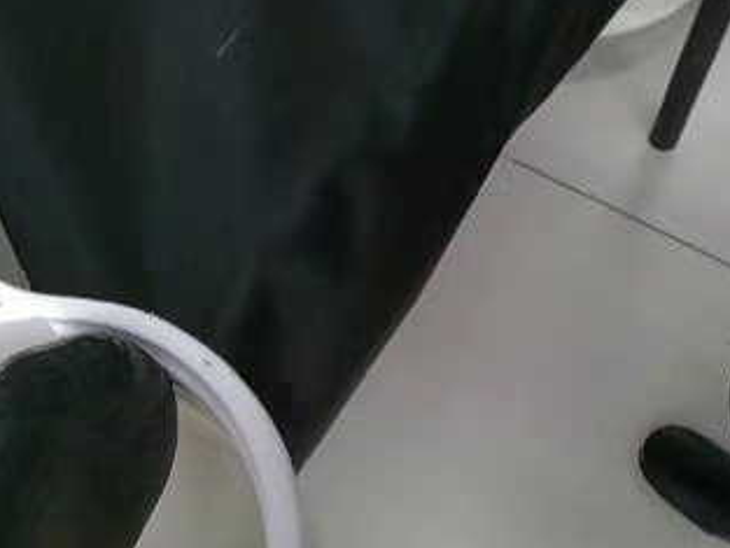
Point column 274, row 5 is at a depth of 6 inches.
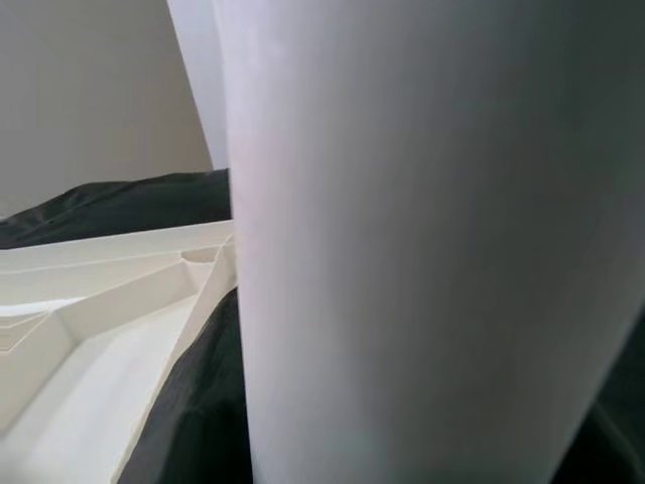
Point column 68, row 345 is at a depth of 10 inches.
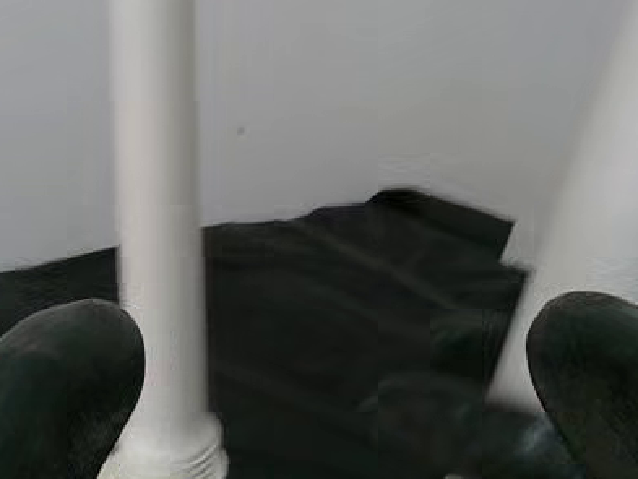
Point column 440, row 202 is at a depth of 33 inches.
